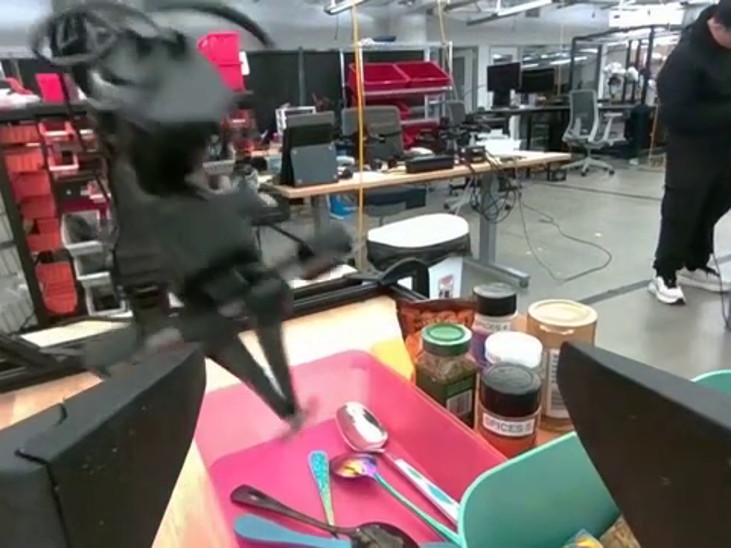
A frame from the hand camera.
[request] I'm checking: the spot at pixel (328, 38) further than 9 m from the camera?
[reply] No
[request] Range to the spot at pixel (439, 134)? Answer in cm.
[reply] It's 311.6 cm away.
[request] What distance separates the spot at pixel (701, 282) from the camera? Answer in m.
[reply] Roughly 2.895 m.
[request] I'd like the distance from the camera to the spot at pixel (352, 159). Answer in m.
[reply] Approximately 2.823 m.
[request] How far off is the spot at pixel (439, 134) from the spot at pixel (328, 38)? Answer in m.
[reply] 2.678 m or so.
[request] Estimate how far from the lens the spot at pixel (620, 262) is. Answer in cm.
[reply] The spot at pixel (620, 262) sits about 339.3 cm away.
